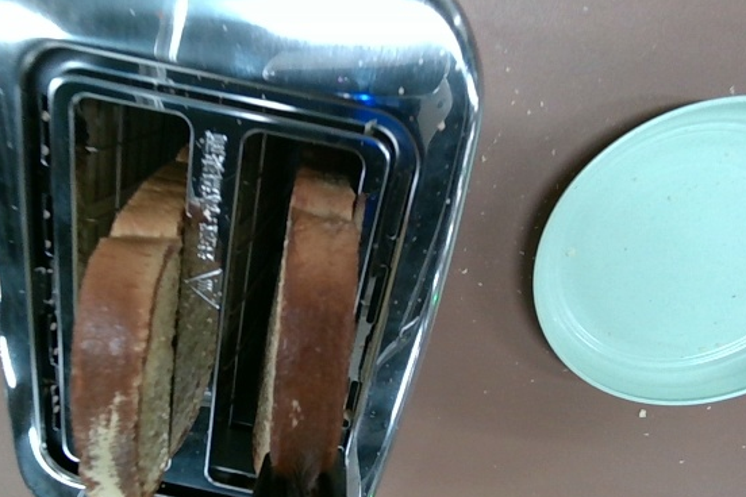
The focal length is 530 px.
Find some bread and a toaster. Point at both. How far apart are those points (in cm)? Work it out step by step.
Bread: at (310, 339), depth ≈ 12.8 cm
Toaster: at (123, 62), depth ≈ 14.6 cm
Gap across the image ≈ 9.2 cm
Depth gap = 14.6 - 12.8 = 1.8 cm
Straight-line distance = √(gap across the image² + depth gap²) = √(9.2² + 1.8²) = 9.4 cm
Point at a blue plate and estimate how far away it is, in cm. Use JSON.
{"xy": [649, 272], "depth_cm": 33.8}
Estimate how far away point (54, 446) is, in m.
0.21
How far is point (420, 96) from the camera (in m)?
0.14
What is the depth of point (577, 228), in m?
0.33
